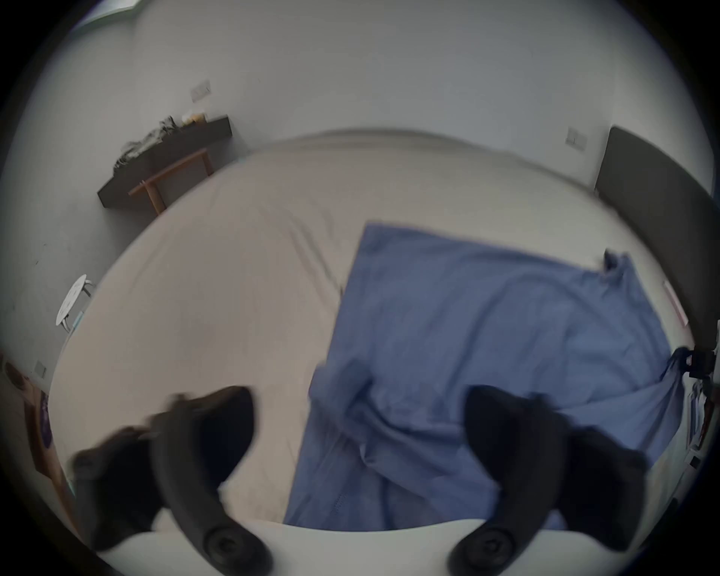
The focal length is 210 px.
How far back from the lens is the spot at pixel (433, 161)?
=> Approx. 0.540 metres
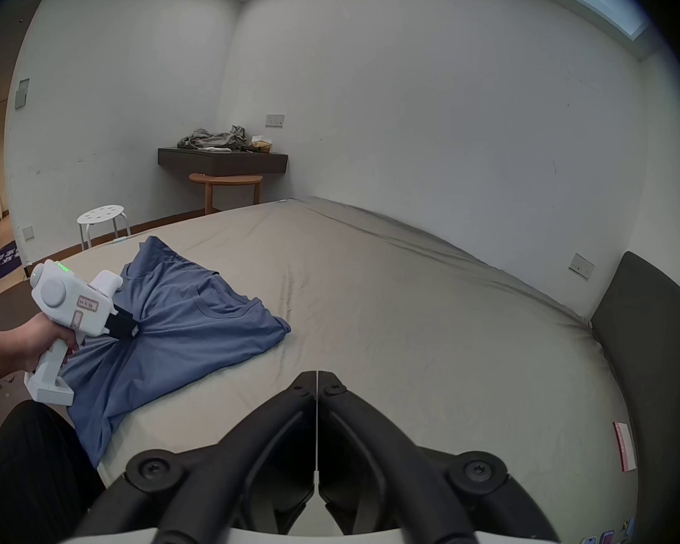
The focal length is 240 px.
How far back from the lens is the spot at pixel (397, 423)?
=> Approx. 0.326 metres
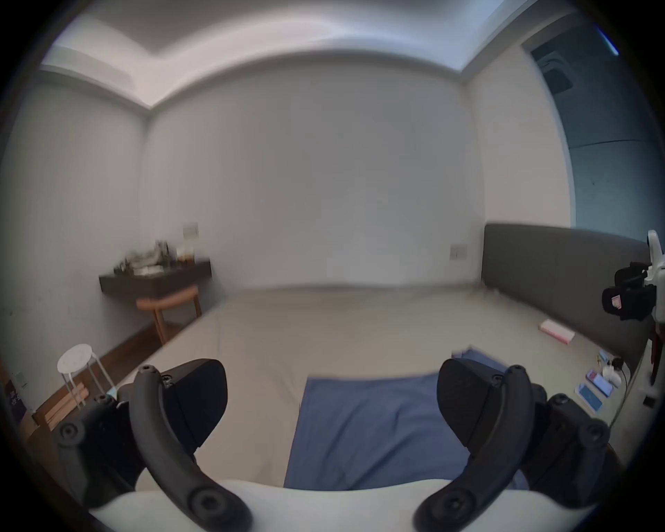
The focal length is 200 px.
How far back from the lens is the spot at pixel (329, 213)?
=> Approx. 1.343 metres
